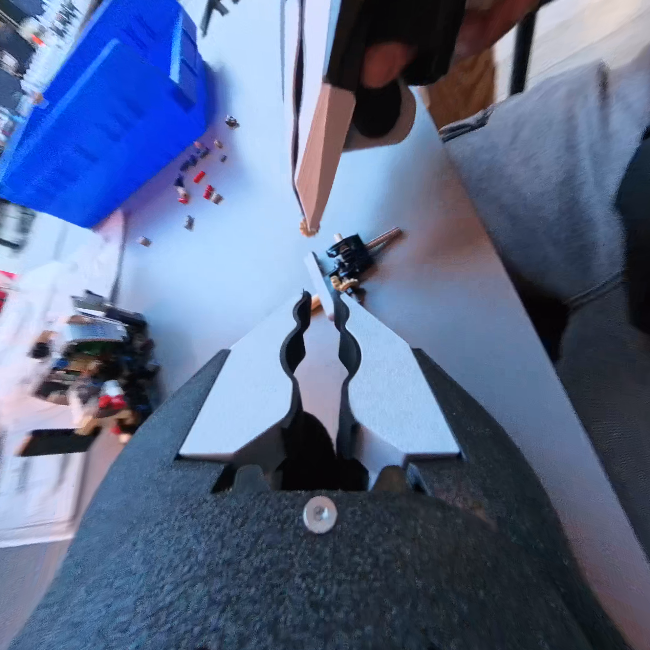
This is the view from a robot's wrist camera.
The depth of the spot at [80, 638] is 3.7 centimeters.
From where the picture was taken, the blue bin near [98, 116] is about 30.2 centimeters away.
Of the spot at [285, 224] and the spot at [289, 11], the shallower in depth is the spot at [289, 11].
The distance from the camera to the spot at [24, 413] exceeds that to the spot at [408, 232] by 13.9 centimeters.
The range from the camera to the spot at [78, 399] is 19.8 centimeters.
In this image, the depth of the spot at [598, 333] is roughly 23.0 centimeters.
